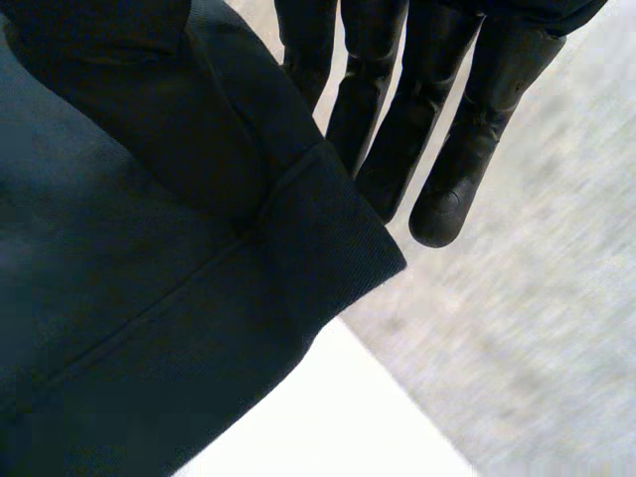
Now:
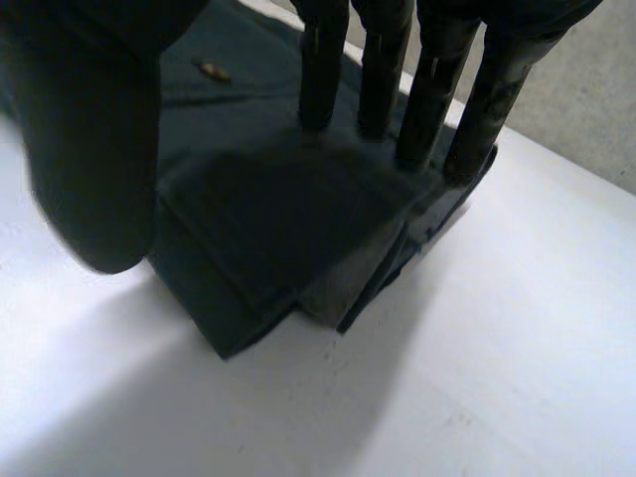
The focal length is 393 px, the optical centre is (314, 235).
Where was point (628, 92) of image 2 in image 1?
[468, 373]
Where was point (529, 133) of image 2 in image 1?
[391, 376]
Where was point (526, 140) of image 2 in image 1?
[386, 384]
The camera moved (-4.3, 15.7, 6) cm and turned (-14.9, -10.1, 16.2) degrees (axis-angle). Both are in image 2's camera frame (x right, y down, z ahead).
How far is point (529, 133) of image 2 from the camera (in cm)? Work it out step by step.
Same point in image 1: (391, 376)
Lens distortion: small
With the camera's turn undone = (391, 376) rotated by (14.9, 10.1, -16.2) degrees = (483, 238)
Parallax in y = 238 - 133 = 105 px
Pixels from centre = 238 - 235 = 3 px
Depth = (focal length * move down - pixels from centre * move ahead) / parallax = (393 * 15.7 - 3 * 6) / 105 = (6170.1 - 18) / 105 = 6152.1 / 105 = 58.6 cm
